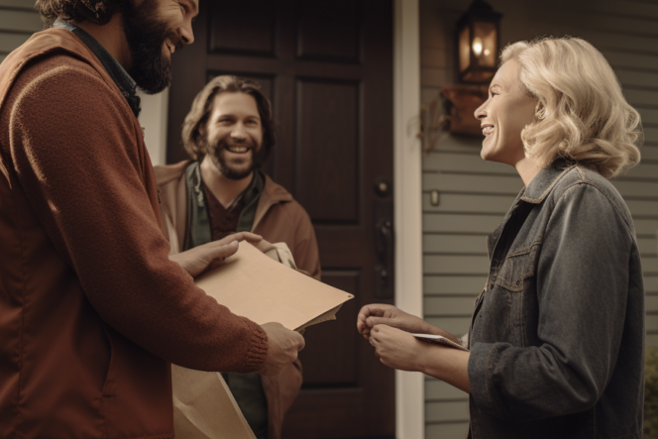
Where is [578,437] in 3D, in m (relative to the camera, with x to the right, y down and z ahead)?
(0.45, 0.39, 1.11)

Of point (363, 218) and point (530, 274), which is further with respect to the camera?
point (363, 218)

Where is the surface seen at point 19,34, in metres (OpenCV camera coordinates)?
(-1.51, -0.90, 3.01)

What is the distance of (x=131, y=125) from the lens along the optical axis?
40.0 inches

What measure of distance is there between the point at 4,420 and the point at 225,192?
1173 mm

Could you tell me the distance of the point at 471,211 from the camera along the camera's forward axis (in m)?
3.38

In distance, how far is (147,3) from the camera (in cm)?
116

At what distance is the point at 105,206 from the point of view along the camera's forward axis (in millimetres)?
917

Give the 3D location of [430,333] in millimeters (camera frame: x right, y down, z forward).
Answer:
(217, 243, 1323)

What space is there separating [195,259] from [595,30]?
124 inches

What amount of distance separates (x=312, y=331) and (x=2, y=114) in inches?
91.6

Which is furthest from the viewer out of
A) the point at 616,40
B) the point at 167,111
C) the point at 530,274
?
the point at 616,40

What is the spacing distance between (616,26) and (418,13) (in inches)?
49.5

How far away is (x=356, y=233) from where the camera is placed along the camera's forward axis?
3243 mm

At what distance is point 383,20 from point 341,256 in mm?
1329

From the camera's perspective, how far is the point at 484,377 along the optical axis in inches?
42.4

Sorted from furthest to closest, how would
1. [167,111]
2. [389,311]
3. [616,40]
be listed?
[616,40], [167,111], [389,311]

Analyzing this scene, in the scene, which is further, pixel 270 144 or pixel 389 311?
pixel 270 144

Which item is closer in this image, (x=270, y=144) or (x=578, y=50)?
(x=578, y=50)

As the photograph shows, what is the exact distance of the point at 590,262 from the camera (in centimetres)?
104

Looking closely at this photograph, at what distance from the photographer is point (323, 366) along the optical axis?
314 cm

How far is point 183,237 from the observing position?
1890 millimetres

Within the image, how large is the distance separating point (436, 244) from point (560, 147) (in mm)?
2128
